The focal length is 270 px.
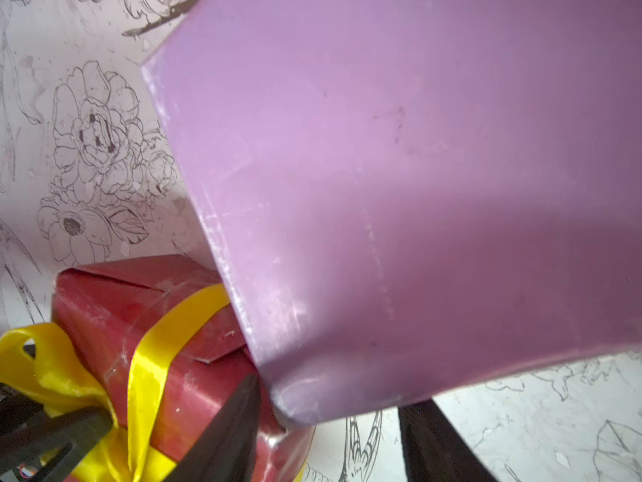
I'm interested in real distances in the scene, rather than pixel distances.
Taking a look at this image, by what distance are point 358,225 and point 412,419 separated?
2.21 inches

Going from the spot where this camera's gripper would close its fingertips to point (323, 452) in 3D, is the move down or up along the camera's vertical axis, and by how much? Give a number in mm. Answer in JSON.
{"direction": "down", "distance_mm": 85}

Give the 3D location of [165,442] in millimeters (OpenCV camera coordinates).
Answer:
(-67, 81, 119)

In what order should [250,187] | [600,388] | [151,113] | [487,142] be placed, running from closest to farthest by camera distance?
[487,142]
[250,187]
[600,388]
[151,113]

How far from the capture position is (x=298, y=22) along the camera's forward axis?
6.6cm

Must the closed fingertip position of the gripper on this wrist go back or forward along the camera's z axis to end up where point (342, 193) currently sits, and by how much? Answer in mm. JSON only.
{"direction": "back", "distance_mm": 26}

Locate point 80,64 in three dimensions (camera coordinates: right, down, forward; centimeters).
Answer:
(-18.9, -12.9, 21.4)

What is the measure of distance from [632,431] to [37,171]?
17.59 inches

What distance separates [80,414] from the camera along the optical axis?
0.128 m

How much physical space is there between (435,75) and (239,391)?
3.82 inches

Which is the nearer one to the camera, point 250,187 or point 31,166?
point 250,187

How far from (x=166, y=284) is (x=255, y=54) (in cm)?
12.0

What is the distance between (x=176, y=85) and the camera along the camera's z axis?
0.272 ft

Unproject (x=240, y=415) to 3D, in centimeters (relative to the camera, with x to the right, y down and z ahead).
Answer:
(-2.3, 4.6, 7.7)

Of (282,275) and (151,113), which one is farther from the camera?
(151,113)

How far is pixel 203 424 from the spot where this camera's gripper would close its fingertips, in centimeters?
5.5

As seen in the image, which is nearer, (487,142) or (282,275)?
(487,142)

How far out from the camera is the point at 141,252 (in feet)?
0.719

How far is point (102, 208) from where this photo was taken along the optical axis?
228 millimetres

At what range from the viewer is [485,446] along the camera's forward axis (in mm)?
147

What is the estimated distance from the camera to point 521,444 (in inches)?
5.54

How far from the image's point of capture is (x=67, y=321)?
0.133 meters

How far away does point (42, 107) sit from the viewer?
0.237 meters

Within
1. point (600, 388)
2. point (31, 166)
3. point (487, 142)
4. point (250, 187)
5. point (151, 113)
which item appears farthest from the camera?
point (31, 166)

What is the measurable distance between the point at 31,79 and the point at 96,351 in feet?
0.834

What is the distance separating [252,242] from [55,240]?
0.285 metres

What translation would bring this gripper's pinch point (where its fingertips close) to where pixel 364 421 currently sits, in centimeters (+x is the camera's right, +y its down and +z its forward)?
(2.5, 5.6, 7.5)
